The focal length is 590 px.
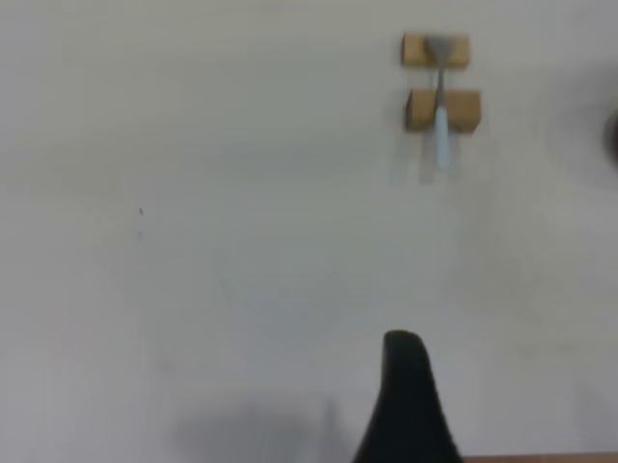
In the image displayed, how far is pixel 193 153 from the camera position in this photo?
1.730ft

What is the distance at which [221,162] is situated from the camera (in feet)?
1.722

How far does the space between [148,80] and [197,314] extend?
227mm

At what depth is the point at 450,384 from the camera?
1.540ft

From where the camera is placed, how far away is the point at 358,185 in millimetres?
519

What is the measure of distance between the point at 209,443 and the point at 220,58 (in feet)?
1.123

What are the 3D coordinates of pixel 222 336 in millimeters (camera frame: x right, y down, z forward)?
(-75, 79, 479)

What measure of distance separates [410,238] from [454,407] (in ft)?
0.461

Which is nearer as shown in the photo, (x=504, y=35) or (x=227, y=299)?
(x=227, y=299)

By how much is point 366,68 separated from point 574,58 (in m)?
0.195

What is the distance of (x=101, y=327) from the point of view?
481 millimetres

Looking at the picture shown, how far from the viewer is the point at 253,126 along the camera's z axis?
536mm

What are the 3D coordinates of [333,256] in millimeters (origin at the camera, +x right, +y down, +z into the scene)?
(16, 15, 500)

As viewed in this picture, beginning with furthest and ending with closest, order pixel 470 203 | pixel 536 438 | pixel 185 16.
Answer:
1. pixel 185 16
2. pixel 470 203
3. pixel 536 438

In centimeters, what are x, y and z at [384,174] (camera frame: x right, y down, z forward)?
(6.2, -5.7, 52.3)

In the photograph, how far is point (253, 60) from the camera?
0.557m

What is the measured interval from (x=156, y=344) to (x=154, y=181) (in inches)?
5.60

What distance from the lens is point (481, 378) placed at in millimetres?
471

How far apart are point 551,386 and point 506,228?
0.133 metres

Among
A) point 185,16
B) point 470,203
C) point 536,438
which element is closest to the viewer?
point 536,438

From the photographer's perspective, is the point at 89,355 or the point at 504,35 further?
the point at 504,35

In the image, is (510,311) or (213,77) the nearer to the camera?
(510,311)

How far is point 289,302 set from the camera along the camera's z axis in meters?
0.488
